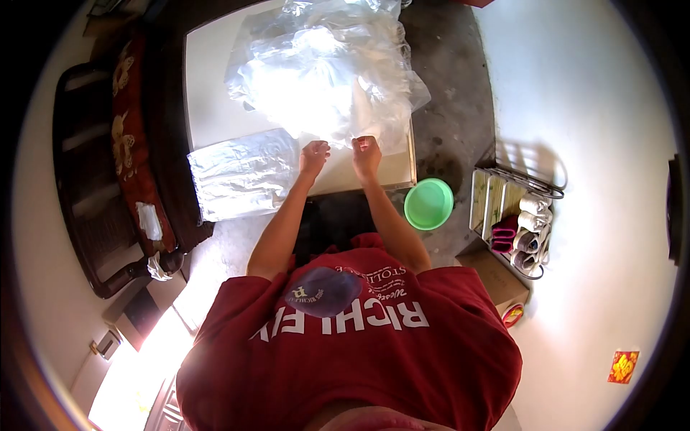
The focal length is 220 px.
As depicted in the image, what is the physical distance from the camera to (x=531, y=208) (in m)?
0.747

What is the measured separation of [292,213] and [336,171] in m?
0.299

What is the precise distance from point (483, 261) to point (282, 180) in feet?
4.682

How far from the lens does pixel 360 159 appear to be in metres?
0.508

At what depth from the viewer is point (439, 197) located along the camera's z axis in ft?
4.371

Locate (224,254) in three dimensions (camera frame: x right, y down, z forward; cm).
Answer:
(-89.2, 31.5, 141.9)

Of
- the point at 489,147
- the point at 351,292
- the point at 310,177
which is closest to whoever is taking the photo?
the point at 351,292

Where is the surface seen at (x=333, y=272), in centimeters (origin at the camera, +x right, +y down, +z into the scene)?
(-1.9, 9.4, 32.9)

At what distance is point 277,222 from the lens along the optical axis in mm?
420

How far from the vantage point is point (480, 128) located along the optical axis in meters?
1.234

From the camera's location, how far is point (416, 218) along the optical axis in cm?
135.1

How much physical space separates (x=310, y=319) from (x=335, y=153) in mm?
538

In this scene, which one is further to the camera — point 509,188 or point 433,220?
point 433,220

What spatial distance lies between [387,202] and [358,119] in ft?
0.851

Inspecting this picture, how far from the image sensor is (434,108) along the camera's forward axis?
125.0cm

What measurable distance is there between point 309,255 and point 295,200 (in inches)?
4.83

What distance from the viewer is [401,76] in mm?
549

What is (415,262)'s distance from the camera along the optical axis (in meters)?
0.405

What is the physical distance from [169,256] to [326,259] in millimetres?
1152

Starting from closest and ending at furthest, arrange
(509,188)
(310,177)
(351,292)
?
1. (351,292)
2. (310,177)
3. (509,188)

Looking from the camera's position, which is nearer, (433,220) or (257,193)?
(257,193)

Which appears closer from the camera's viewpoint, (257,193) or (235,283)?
(235,283)

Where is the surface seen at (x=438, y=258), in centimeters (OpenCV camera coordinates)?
(69.9, 35.7, 154.3)
